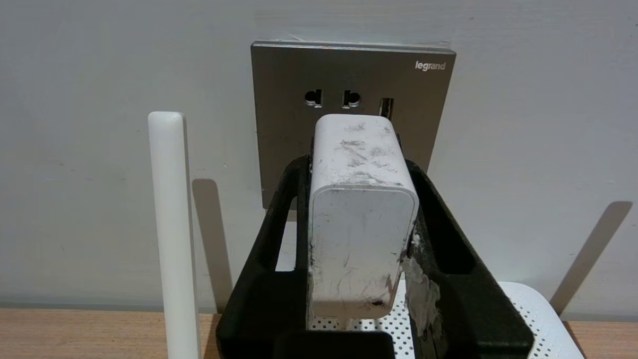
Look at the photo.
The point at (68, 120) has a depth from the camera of 17 centimeters.
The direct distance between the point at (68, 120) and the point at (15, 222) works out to 9 centimeters.
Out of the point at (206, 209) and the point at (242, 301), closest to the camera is the point at (242, 301).
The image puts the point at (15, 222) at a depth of 20 centimeters.
